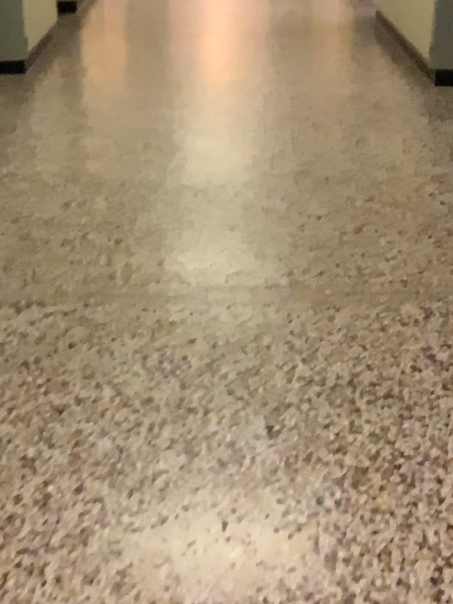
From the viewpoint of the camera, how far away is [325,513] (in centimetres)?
230

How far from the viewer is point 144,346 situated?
301 cm

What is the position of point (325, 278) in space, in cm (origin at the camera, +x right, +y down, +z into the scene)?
(35, -8, 346)

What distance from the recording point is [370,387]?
2.81 metres

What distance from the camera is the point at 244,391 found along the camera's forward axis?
278cm

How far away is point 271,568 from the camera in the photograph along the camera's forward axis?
214cm

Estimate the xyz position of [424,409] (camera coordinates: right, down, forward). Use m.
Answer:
(0.54, 0.29, 2.71)

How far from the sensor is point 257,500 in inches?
92.3

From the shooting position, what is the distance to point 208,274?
3.50 metres

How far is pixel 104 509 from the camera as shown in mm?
2306

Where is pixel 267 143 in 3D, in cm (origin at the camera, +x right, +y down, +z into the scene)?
(21, -81, 488)

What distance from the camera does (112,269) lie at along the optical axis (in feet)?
11.6
